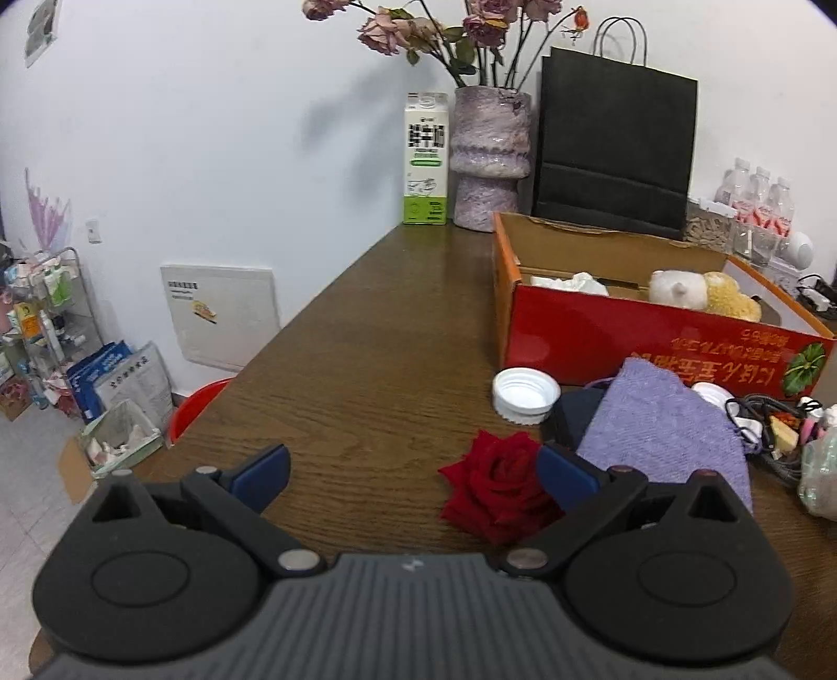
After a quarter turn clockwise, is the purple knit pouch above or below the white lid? below
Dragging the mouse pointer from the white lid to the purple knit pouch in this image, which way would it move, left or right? right
